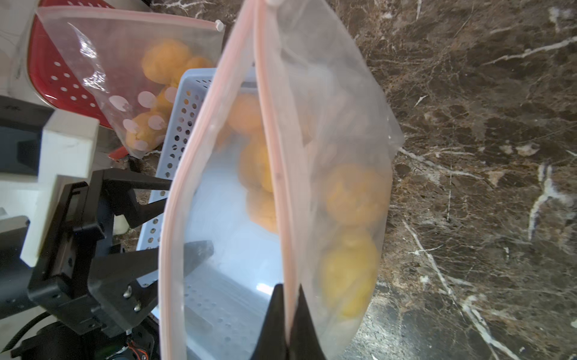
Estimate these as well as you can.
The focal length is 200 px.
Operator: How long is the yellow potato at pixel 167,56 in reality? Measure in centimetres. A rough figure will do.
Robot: About 8 cm
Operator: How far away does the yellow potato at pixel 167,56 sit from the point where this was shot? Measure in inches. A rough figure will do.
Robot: About 13 in
